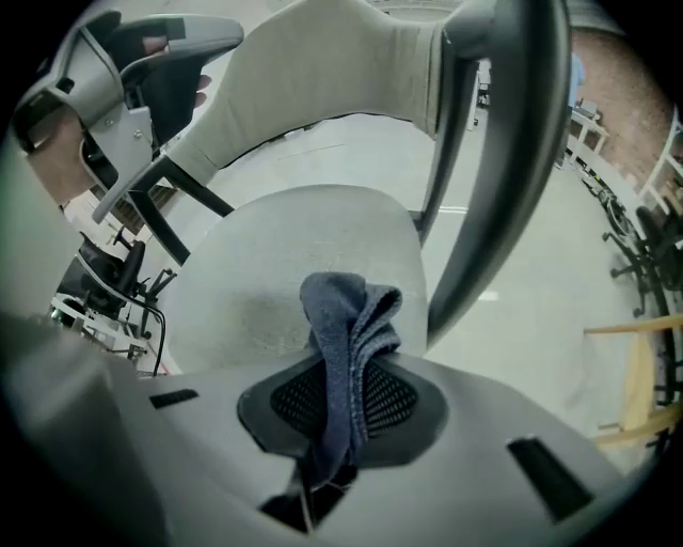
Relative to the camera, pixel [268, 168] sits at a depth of 174.6 cm.
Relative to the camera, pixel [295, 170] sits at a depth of 148.7 cm.
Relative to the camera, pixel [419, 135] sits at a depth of 144.7 cm.
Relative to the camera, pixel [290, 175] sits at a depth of 144.5 cm.
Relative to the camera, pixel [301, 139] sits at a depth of 214.2 cm.
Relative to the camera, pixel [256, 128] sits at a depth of 27.1 cm.
